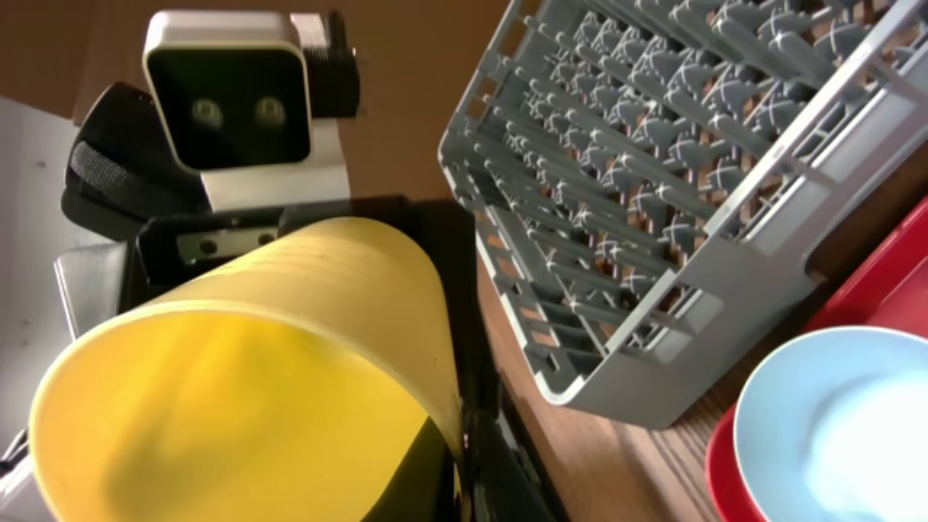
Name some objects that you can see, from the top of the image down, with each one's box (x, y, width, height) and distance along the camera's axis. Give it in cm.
- gray dish rack: [438, 0, 490, 428], 41.5 cm
- red plate: [705, 199, 223, 323], 26.2 cm
- light blue bowl: [734, 326, 194, 196], 26.9 cm

